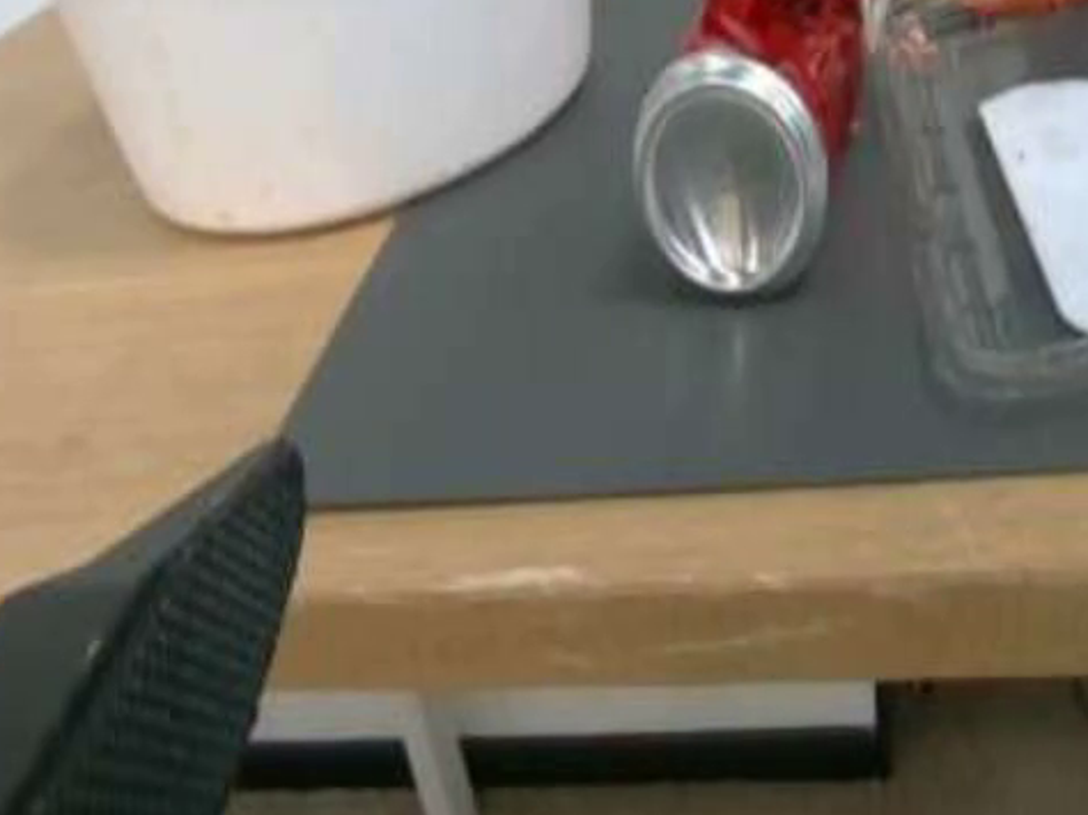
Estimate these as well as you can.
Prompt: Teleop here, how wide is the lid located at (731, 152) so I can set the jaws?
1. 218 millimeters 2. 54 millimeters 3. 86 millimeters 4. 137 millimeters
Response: 2.

